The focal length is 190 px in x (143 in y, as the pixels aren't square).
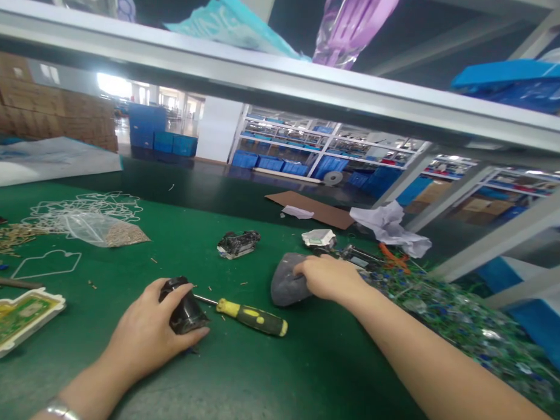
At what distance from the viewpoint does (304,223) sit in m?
0.778

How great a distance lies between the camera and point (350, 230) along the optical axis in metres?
0.863

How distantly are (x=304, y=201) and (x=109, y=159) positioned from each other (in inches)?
35.48

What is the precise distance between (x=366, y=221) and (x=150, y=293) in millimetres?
746

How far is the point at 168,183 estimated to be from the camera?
3.314 meters

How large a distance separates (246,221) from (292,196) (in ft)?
1.308

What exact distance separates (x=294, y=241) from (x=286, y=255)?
18.3 cm

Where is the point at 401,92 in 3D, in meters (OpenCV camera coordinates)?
(0.164, -0.220, 0.316)

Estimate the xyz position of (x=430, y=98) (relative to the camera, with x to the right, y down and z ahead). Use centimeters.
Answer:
(20.3, -20.9, 32.6)

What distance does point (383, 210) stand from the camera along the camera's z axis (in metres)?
0.775

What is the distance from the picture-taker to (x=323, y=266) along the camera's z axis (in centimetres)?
30.9

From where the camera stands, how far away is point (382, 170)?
4724 mm

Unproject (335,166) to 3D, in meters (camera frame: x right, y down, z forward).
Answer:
(1.171, -1.292, 4.708)

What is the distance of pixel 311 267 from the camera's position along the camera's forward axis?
1.023 ft

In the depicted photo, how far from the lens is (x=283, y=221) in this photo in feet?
2.470

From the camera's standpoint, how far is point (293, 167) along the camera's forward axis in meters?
4.514
